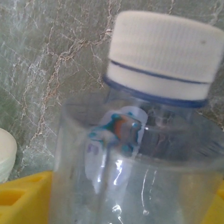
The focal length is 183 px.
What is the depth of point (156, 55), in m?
0.072
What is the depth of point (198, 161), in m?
0.075
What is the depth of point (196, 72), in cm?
7.2
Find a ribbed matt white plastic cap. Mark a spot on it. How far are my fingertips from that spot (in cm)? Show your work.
Where the fingertips would meet: pixel (120, 179), depth ~ 9.3 cm
Ribbed matt white plastic cap: pixel (165, 51), depth ~ 7.1 cm
Forward = object depth - fingertip depth = 7.1 - 9.3 = -2.2 cm
Right of the fingertips ~ 1.7 cm
Down from the fingertips ~ -5.8 cm
Straight-line distance = sqrt(forward**2 + right**2 + down**2) = sqrt((-2.2)**2 + 1.7**2 + (-5.8)**2) = 6.4 cm
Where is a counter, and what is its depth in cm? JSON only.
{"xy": [39, 56], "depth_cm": 11.4}
